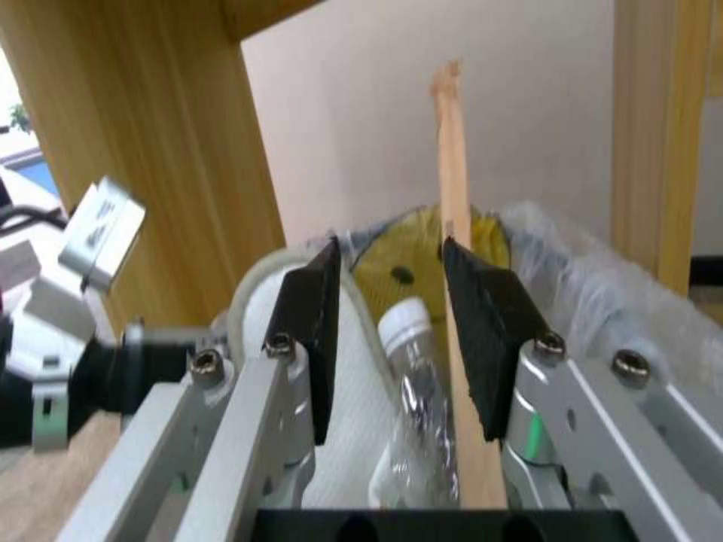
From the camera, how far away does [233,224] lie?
697 mm

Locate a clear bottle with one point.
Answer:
(411, 392)

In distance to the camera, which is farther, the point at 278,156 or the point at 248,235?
the point at 278,156

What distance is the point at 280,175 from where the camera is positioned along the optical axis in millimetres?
1125

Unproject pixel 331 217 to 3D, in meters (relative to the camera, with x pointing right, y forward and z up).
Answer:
(-0.093, 1.090, 0.119)

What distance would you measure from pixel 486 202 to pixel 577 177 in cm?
19.1

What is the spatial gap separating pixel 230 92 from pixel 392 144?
404 mm

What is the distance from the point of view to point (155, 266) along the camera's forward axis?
0.561 meters

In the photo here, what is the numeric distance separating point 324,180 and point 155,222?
0.560m

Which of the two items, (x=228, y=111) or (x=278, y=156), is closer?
(x=228, y=111)

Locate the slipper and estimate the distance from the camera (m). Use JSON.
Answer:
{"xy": [353, 392], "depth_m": 0.170}

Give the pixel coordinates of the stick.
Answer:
(454, 181)

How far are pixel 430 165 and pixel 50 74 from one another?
0.718m

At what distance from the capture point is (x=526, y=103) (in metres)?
0.772

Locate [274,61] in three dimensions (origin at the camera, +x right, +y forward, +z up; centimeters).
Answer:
(-24.5, 100.7, 43.4)

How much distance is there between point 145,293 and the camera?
54.7 centimetres

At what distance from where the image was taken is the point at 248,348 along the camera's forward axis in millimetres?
173

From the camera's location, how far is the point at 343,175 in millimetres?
1029

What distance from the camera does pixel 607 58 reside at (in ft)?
2.240

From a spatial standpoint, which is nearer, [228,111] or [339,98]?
[228,111]
